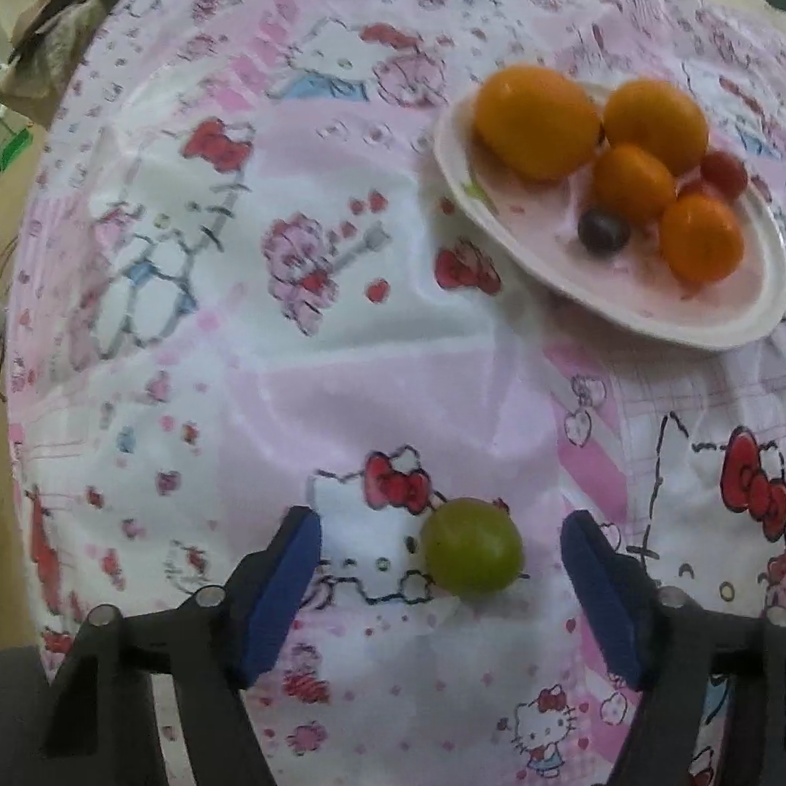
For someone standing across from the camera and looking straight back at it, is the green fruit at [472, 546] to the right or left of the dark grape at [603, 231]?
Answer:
Right
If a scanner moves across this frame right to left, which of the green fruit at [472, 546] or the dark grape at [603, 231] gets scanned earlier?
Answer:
The dark grape
